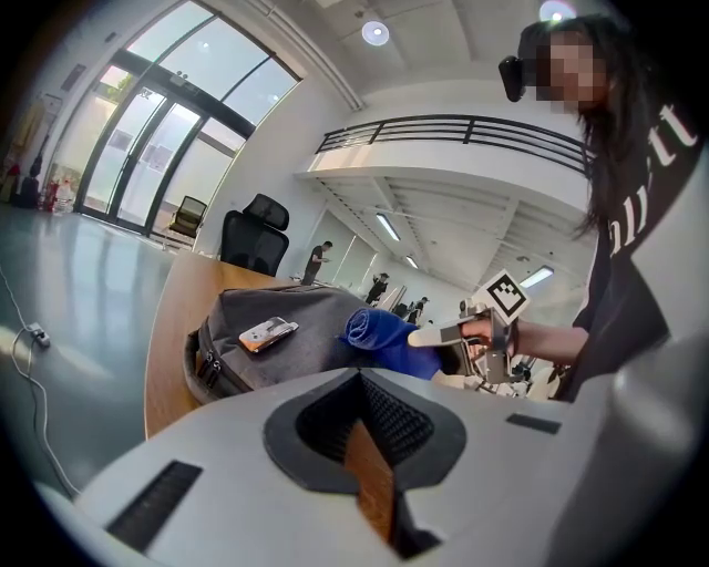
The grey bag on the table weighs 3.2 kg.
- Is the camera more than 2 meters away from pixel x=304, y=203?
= yes
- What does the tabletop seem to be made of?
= The tabletop seems to be made of wood.
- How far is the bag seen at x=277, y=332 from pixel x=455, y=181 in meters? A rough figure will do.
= 2.1
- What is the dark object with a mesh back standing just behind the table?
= It is an office chair.
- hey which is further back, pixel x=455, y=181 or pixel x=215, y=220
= pixel x=215, y=220
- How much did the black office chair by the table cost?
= The photo can't tell us what the chair cost.
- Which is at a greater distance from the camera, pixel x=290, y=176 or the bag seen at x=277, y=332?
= pixel x=290, y=176
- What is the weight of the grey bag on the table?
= The grey bag weighs 3.2 kg.
